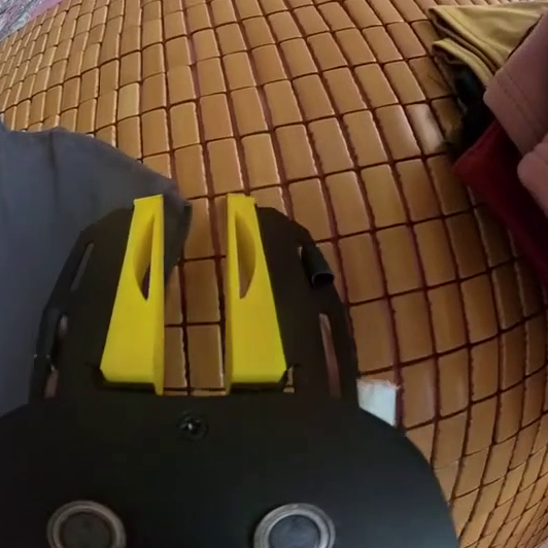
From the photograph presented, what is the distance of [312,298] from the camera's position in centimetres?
8.4

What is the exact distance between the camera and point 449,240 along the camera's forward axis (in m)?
0.148

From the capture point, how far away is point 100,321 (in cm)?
6.5

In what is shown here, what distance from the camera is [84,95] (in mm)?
164

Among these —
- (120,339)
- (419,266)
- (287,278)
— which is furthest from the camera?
(419,266)

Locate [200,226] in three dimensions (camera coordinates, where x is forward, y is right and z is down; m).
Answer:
(0.154, -0.040, -0.026)

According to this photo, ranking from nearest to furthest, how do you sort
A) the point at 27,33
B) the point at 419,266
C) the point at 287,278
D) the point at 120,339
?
the point at 120,339
the point at 287,278
the point at 419,266
the point at 27,33

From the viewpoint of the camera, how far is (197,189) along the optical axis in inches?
6.11

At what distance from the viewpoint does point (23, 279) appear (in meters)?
0.158

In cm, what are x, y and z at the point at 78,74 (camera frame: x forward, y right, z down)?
(16.5, -16.2, -16.7)

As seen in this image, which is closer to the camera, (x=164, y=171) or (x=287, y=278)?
(x=287, y=278)

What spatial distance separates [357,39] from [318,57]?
3.5cm

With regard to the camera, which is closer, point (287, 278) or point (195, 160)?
point (287, 278)

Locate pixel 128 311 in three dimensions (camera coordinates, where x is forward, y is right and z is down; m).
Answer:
(0.069, -0.037, 0.011)

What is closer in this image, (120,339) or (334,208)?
(120,339)

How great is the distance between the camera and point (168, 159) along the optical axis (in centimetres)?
15.6

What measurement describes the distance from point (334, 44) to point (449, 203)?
0.412 ft

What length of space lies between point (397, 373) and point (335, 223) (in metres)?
0.084

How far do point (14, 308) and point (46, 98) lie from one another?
0.188 m

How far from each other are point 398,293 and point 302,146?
94 mm

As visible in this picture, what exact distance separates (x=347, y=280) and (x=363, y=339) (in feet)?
0.100

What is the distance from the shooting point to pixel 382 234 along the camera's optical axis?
15.0 cm

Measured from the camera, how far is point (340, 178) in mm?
153
